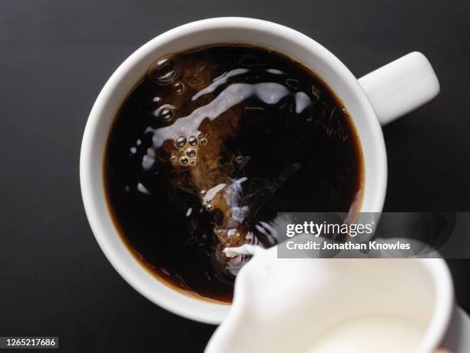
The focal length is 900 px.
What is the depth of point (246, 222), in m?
0.279
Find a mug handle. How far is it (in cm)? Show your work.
Location: (400, 86)
Edges: (371, 102), (432, 69)
Apparent size = √((432 − 371)² + (102 − 69)²) = 69 px
Actual size ≈ 2.0 cm
Depth = focal length × actual size / apparent size = 900 × 2.0 / 69 = 26.1 cm
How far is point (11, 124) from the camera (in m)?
0.308
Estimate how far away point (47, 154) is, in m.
0.307
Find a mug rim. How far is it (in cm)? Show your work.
Location: (117, 81)
Edges: (96, 238), (329, 51)
Apparent size = √((329 − 96)² + (238 − 51)²) = 299 px
Actual size ≈ 8.6 cm
Depth = focal length × actual size / apparent size = 900 × 8.6 / 299 = 25.9 cm
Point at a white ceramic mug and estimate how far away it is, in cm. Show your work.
Location: (353, 94)
Edges: (83, 199), (421, 54)
Apparent size = √((421 − 83)² + (199 − 54)²) = 368 px
Actual size ≈ 10.7 cm
Depth = focal length × actual size / apparent size = 900 × 10.7 / 368 = 26.2 cm
